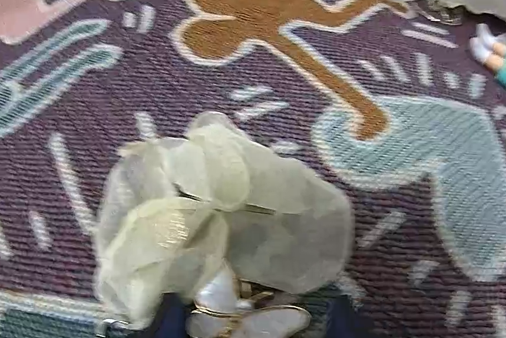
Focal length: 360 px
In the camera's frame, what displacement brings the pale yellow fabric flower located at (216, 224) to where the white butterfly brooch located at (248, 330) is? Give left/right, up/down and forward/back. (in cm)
Right: 1.2 cm, down: 3.6 cm, back: 1.2 cm.
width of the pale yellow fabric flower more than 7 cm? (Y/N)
Y.
